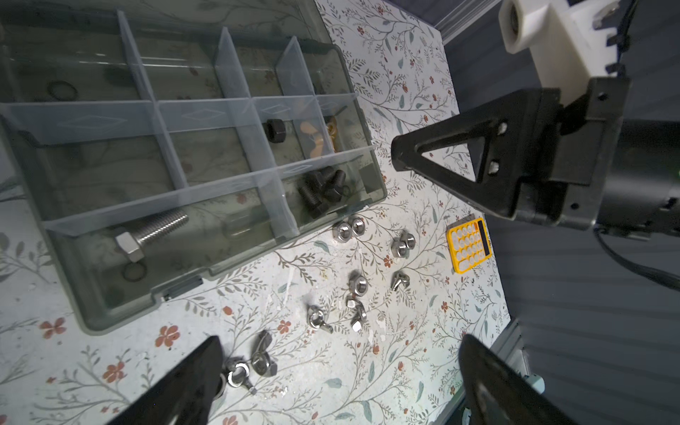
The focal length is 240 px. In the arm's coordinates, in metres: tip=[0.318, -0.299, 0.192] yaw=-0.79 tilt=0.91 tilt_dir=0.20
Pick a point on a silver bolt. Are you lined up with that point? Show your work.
Silver bolt: pixel (151, 236)
Where the gripper would land if lowered vertically: (232, 308)
Error right in the image: about -0.072 m
Error up in the image: about 0.057 m
Image right, in the arm's axes = (cos(yaw), sin(yaw)) = (cos(-0.79), sin(-0.79)) = (0.704, -0.710)
Image up, in the arm's axes = (-sin(yaw), cos(yaw)) = (0.710, 0.704)
Move = error right * image right + error up * image up = -0.072 * (0.704, -0.710) + 0.057 * (0.710, 0.704) = (-0.010, 0.091) m
New position = tip + move = (0.318, -0.299) + (-0.010, 0.091) = (0.308, -0.208) m
Length of the move = sqrt((-0.010)^2 + 0.091^2) = 0.092 m
Lined up (within 0.02 m)? 0.092 >= 0.02, so no
